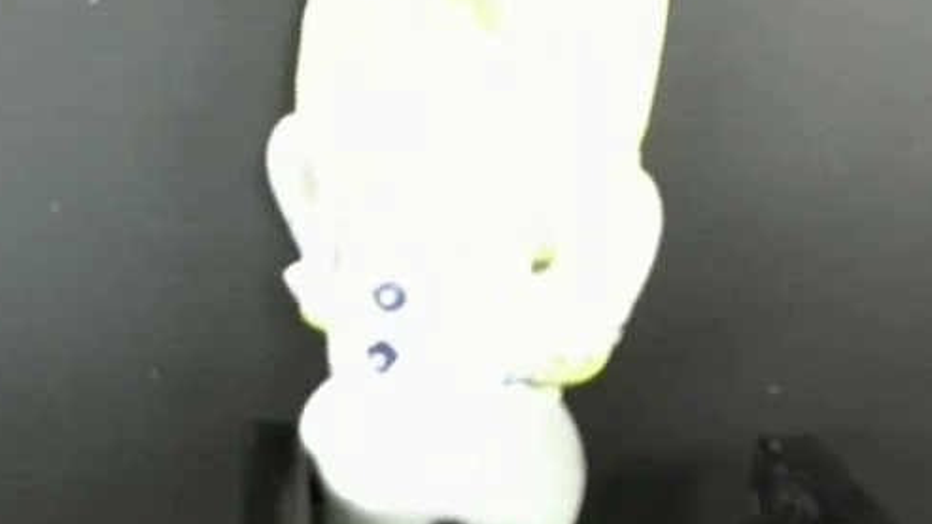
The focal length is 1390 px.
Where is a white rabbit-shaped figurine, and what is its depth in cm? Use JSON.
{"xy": [454, 165], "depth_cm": 14.8}
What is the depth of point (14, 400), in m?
0.18
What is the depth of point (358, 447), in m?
0.15
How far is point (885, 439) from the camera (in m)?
0.18
